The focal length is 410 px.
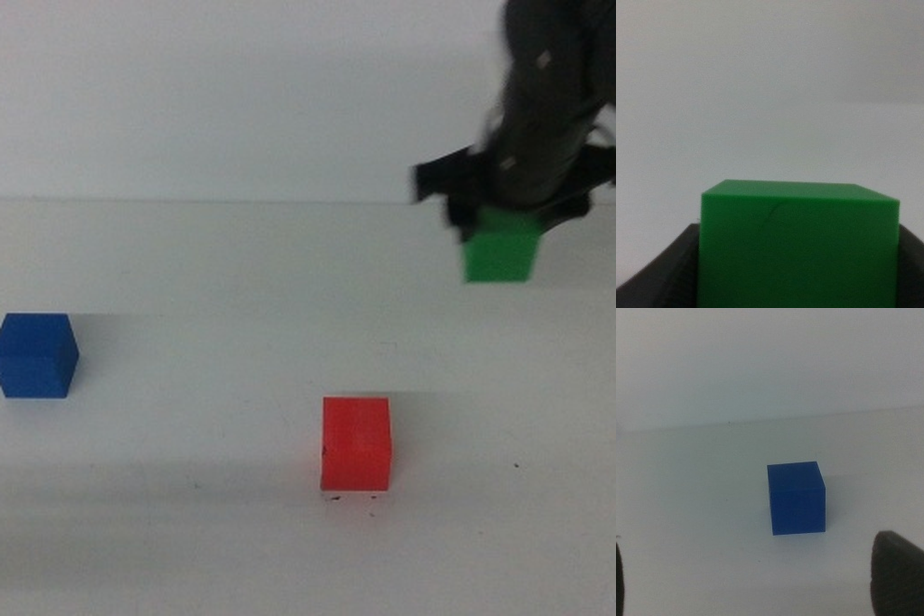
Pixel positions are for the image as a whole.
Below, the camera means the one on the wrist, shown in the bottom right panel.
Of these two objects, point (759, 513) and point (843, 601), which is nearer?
point (843, 601)

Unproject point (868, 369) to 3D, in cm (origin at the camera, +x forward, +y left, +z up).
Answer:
(60.6, -14.1, 13.3)

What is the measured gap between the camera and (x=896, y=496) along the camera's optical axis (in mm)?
443

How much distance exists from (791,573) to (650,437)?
356 mm

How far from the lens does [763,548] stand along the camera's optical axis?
0.39 m

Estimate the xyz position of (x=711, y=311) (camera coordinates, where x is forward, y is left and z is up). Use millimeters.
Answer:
(551, 80, 205)

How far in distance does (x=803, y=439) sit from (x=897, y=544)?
46.9 cm

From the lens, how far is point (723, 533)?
0.41m

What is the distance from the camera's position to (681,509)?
449 mm

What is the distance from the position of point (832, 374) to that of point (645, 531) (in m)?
0.35

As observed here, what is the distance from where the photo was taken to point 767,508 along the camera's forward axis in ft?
1.44

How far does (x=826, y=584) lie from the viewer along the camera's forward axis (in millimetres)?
347

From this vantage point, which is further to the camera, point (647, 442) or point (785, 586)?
point (647, 442)

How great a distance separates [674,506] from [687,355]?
0.24 meters

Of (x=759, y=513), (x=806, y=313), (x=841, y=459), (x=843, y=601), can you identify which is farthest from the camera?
(x=806, y=313)

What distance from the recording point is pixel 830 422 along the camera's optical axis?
61.0 centimetres

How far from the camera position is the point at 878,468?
49.4 centimetres
